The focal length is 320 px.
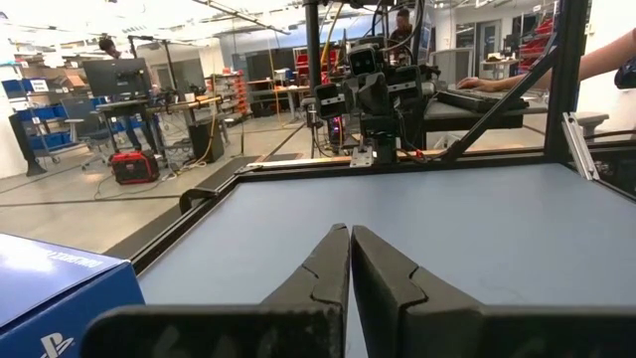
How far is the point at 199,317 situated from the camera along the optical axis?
0.114 ft

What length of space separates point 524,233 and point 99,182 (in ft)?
11.75

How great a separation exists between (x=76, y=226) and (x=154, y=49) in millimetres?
2876

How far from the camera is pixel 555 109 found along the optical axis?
0.60 metres

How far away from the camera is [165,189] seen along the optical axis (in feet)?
8.72

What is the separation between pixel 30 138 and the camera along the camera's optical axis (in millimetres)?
3916

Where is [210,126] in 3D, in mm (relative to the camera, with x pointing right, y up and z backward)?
(-1265, 632, -3674)

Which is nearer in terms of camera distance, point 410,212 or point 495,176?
point 410,212

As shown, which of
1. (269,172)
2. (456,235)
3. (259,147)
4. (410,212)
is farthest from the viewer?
(259,147)

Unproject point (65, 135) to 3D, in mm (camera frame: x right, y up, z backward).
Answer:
(-3331, 603, -4144)

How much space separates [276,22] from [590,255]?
14.832 feet

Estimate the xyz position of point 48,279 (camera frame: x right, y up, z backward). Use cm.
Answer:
(-11.9, -4.3, -13.9)

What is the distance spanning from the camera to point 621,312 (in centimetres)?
3.5

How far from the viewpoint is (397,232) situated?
0.41 metres

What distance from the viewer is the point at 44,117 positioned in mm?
3995

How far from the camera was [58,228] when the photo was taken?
7.341ft

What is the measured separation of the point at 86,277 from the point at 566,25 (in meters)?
0.75

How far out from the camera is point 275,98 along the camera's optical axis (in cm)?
430.7

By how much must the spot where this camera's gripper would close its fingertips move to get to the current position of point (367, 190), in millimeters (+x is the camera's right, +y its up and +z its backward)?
(67, 5, -428)

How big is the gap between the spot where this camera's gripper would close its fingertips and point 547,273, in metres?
0.29

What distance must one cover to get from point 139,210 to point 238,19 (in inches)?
117.92

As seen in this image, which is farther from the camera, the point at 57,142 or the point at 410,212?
the point at 57,142

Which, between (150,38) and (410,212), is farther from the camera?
(150,38)

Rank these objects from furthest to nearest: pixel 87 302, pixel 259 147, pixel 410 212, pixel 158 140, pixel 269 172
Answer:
1. pixel 158 140
2. pixel 259 147
3. pixel 269 172
4. pixel 410 212
5. pixel 87 302

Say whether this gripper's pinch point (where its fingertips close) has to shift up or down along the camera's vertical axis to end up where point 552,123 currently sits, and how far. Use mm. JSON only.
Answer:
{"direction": "up", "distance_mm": 129}

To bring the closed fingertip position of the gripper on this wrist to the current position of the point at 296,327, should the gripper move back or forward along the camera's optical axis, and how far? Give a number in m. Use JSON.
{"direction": "back", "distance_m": 0.074}

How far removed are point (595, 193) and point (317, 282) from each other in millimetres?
523
